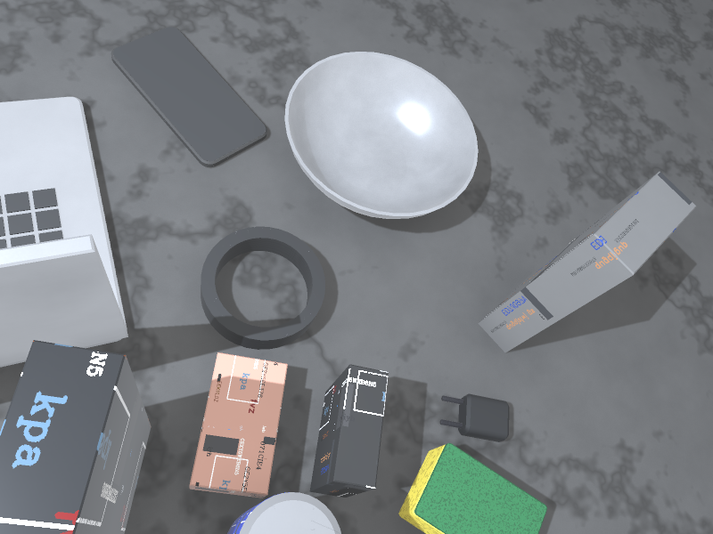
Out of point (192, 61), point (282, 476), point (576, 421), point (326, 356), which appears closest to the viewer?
point (282, 476)

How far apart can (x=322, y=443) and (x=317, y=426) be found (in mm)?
27

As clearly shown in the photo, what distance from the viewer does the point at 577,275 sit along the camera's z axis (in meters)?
0.397

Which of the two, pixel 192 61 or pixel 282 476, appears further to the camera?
pixel 192 61

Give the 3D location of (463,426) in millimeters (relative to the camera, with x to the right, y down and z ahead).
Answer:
(84, 125, 459)

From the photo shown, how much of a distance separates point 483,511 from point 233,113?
1.285ft

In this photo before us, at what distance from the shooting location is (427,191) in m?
0.545

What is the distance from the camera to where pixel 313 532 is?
0.290 m

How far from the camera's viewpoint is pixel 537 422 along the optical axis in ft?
1.614

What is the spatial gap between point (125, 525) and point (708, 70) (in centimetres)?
82.9

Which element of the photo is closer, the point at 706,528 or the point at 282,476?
the point at 282,476

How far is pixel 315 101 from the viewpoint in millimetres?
546

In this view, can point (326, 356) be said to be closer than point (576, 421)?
Yes

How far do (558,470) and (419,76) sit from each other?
37.4 cm

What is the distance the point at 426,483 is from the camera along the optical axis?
41.4 centimetres

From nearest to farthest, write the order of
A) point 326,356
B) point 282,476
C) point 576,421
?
point 282,476 < point 326,356 < point 576,421

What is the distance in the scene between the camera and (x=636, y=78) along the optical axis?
0.715 metres

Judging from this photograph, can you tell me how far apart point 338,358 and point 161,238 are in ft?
0.568

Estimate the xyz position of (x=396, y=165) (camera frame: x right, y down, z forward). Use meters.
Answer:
(0.038, -0.098, 0.563)

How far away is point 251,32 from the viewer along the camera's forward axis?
0.593 metres

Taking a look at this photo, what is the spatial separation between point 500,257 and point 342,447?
0.879 ft

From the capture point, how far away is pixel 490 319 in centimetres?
49.9

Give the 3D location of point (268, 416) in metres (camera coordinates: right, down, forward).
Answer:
(-0.061, 0.104, 0.408)
